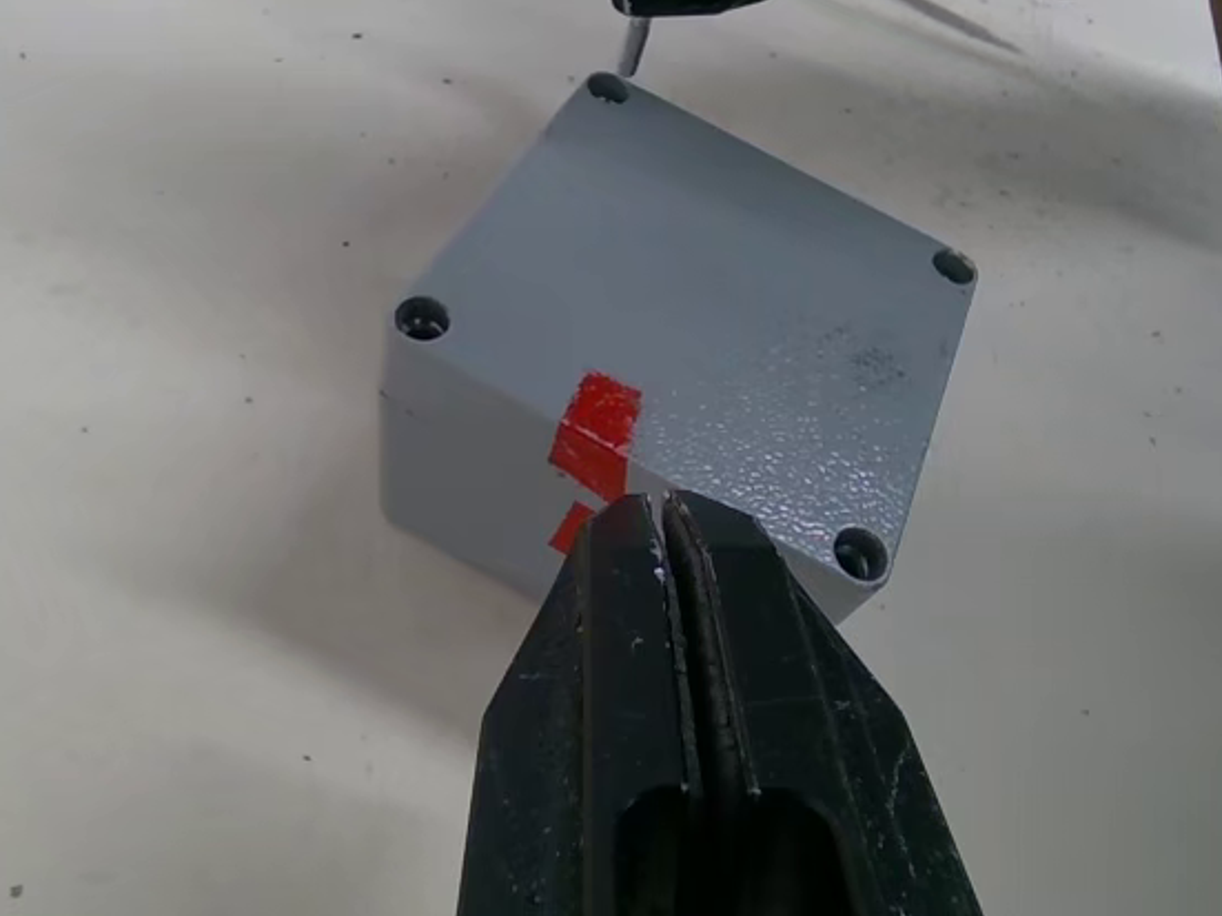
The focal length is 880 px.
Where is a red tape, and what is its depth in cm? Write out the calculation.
Position in the image: (593, 424)
Edges: (583, 483), (620, 381)
Apparent span = √((620 − 583)² + (483 − 381)²) = 109 px
True span ≈ 1.5 cm
Distance from the camera = focal length × true span ÷ apparent span = 880 × 1.5 ÷ 109 = 12.1 cm
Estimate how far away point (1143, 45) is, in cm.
31.6
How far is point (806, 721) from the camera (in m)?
0.06
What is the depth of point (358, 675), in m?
0.14
